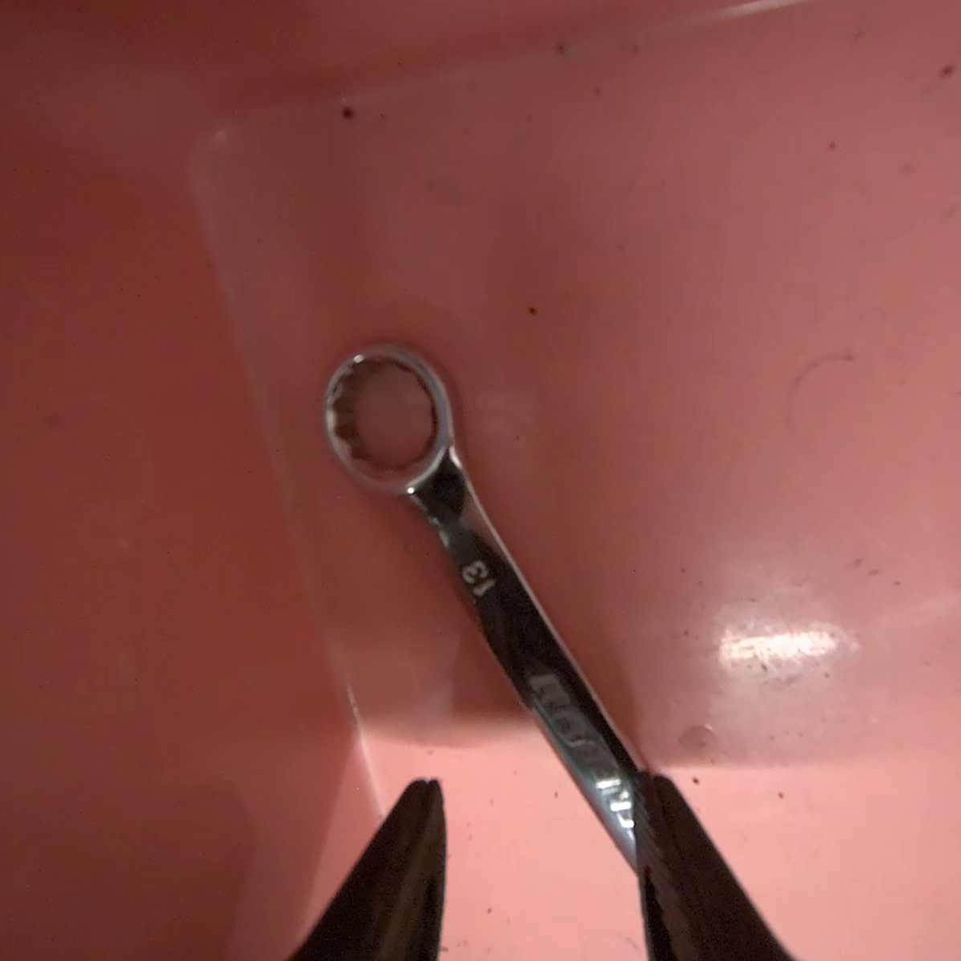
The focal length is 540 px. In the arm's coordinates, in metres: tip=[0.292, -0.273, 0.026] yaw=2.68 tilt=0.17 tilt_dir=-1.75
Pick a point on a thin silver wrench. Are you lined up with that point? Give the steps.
Thin silver wrench: at (432, 482)
Where the gripper would land: (546, 761)
Offset right in the image ≈ -0.018 m
Offset up in the image ≈ 0.052 m
Image right, in the arm's axes = (cos(yaw), sin(yaw)) = (cos(2.68), sin(2.68)) = (-0.895, 0.445)
Image up, in the arm's axes = (-sin(yaw), cos(yaw)) = (-0.445, -0.895)
Move = offset right × image right + offset up × image up = -0.018 × (-0.895, 0.445) + 0.052 × (-0.445, -0.895) = (-0.007, -0.055) m
Target = tip + move = (0.292, -0.273) + (-0.007, -0.055) = (0.285, -0.328) m
Length of the move = √((-0.007)² + (-0.055)²) = 0.055 m
Lined up (within 0.02 m)? 0.055 ≥ 0.02, so no
